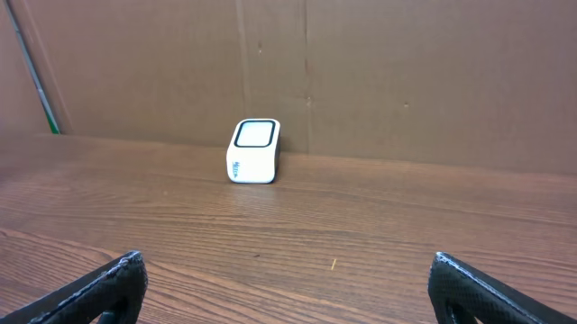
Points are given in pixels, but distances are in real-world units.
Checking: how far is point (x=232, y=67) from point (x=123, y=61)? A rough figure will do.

about 32 cm

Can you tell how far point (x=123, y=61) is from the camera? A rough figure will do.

about 75 cm

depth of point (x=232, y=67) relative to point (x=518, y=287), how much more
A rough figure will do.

about 34 cm

